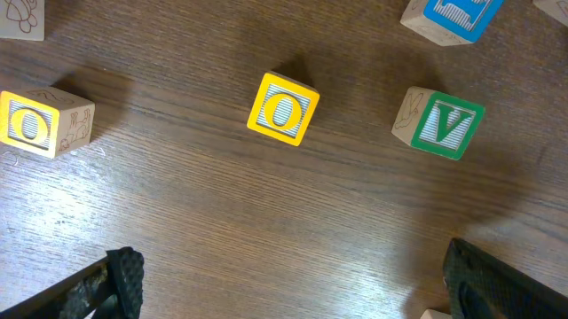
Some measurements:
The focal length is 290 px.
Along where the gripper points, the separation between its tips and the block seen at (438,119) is seven centimetres.
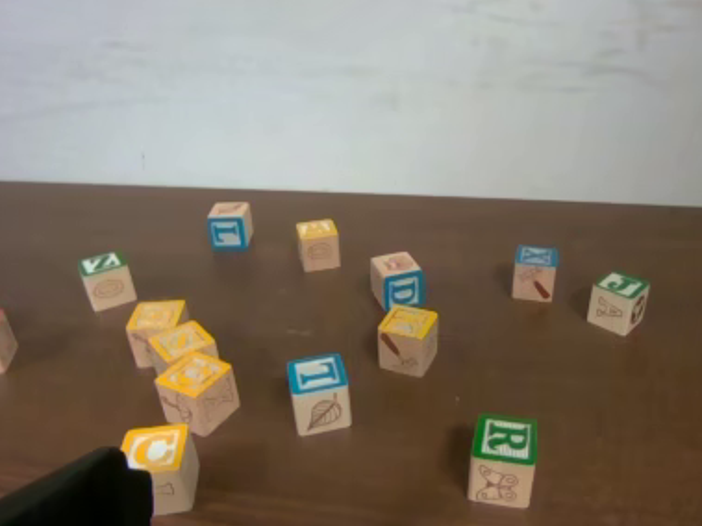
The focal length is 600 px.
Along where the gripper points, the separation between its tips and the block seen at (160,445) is fifteen centimetres.
